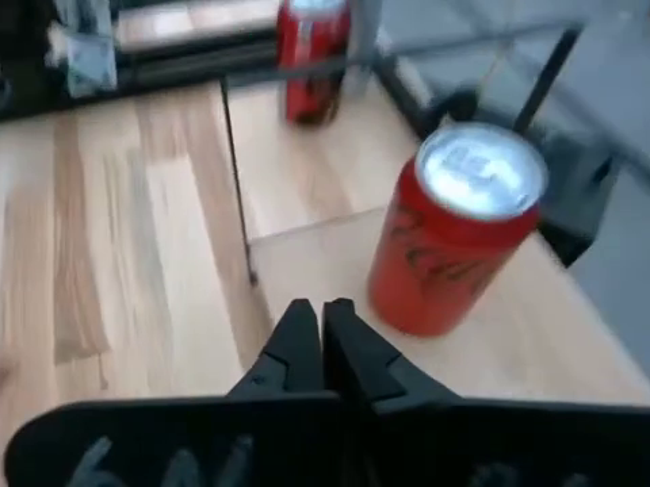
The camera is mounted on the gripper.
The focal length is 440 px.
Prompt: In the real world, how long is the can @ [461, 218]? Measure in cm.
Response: About 13.1 cm, I think.

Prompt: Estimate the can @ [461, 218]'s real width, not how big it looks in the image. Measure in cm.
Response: It's about 6.3 cm across.

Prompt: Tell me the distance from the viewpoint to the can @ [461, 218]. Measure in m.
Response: Looks like 0.191 m.

